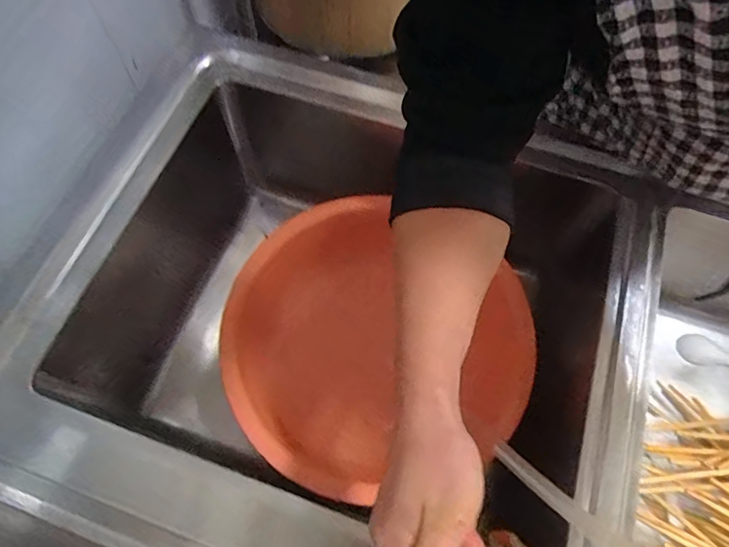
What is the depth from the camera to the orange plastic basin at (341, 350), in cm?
60.5
